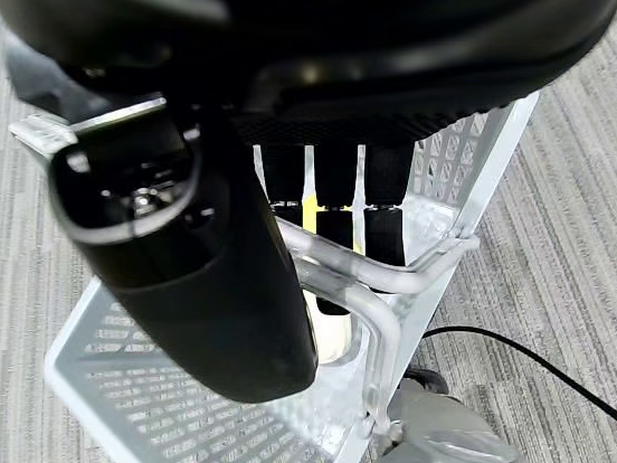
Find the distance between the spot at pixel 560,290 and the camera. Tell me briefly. Close to 21.5 inches.
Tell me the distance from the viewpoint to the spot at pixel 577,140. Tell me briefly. Around 24.2 inches.
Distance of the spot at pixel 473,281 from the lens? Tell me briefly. 23.0 inches.
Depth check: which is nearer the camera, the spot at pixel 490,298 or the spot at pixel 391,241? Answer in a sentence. Pretty sure it's the spot at pixel 391,241.
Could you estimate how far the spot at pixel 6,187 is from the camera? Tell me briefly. Roughly 40.9 inches from the viewpoint.
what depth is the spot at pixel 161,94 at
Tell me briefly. Looks like 2.1 inches.
